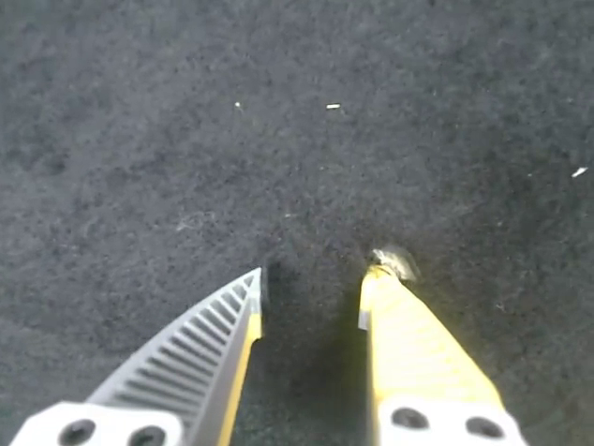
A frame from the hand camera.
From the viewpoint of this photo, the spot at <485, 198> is 0.117 m away.
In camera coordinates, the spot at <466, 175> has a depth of 0.115 m.
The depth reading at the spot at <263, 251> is 0.118 m.
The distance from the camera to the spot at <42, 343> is 0.122 m.
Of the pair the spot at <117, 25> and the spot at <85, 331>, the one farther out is the spot at <85, 331>.
